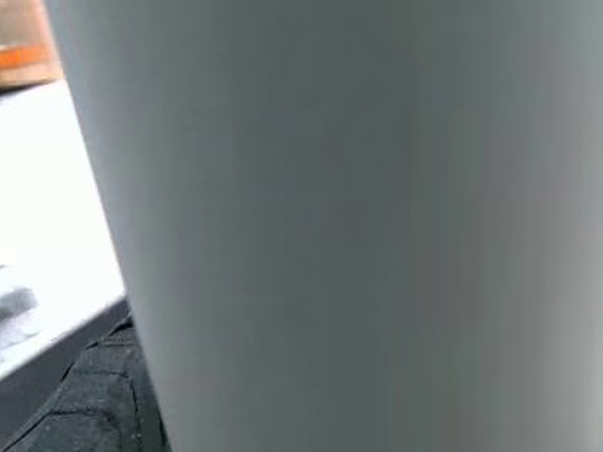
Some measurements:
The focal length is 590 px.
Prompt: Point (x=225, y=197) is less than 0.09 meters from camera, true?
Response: yes

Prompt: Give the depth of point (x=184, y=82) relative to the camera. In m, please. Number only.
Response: 0.041

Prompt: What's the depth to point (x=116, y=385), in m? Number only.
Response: 0.071

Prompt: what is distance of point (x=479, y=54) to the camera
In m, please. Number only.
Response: 0.039

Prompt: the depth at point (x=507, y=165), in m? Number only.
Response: 0.041

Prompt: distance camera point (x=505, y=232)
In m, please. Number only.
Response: 0.043

